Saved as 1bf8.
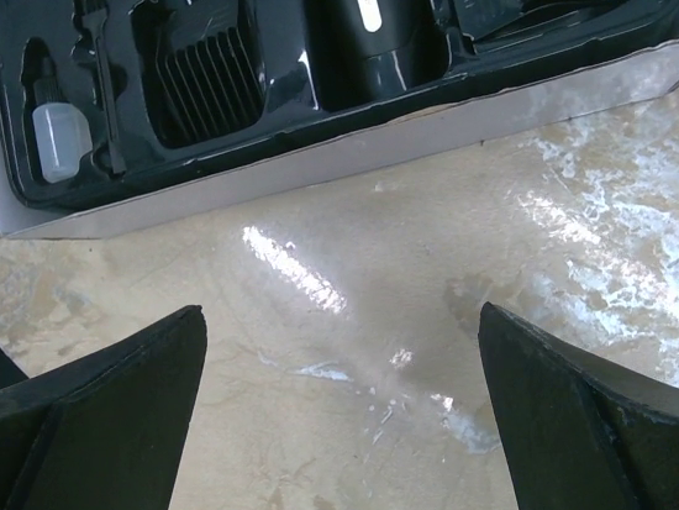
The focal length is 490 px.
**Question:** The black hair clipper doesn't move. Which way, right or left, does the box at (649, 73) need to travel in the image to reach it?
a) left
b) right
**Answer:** a

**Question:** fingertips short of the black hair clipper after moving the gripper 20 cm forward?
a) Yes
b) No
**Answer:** b

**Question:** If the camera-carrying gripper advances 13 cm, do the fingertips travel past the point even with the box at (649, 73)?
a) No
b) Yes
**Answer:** b

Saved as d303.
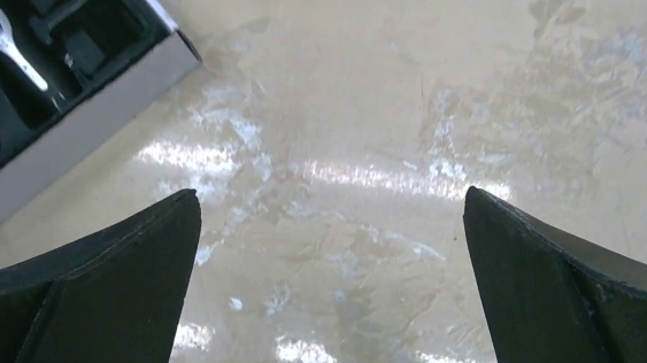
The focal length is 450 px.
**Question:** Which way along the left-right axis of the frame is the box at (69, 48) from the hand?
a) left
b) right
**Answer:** a

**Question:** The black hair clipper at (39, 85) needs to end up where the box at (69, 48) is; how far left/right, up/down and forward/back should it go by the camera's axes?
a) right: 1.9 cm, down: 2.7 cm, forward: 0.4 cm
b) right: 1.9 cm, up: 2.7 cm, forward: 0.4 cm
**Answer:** b

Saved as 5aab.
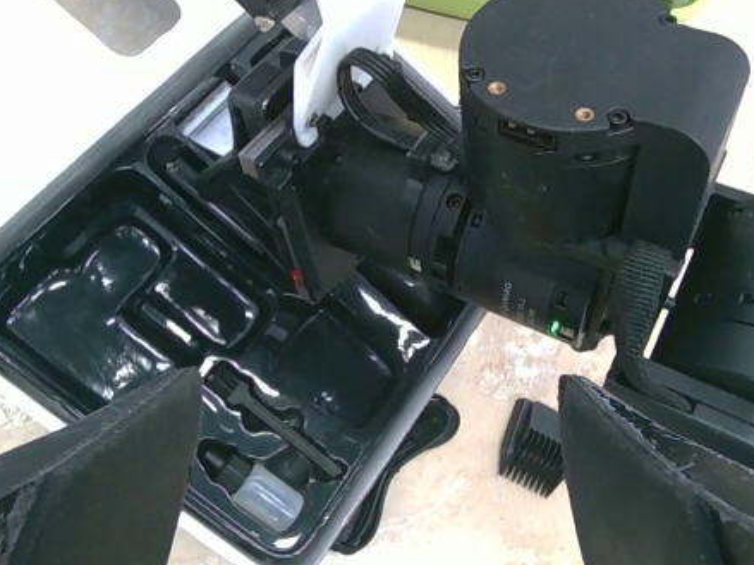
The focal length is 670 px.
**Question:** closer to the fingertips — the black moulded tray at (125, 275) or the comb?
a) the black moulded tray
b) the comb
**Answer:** a

